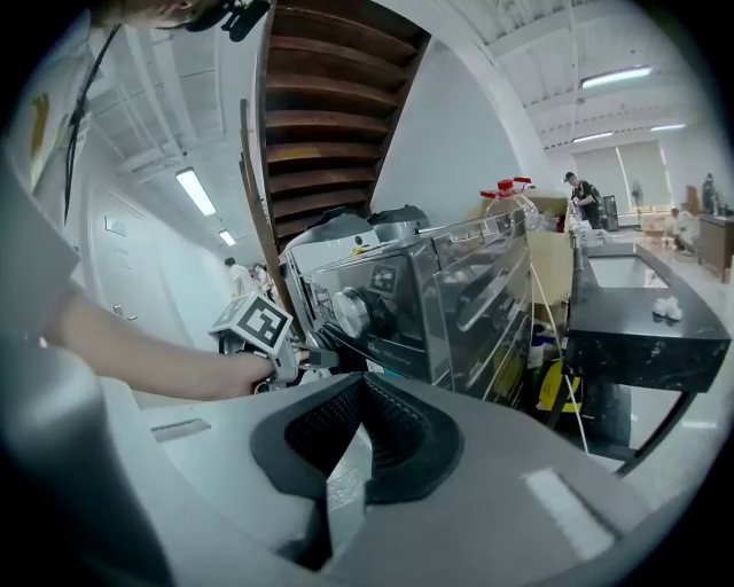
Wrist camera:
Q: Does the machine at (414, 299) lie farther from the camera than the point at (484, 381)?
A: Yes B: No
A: B
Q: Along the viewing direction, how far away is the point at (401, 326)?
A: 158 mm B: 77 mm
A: A
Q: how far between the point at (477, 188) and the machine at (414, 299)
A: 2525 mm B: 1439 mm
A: B
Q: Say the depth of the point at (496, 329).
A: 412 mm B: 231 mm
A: B
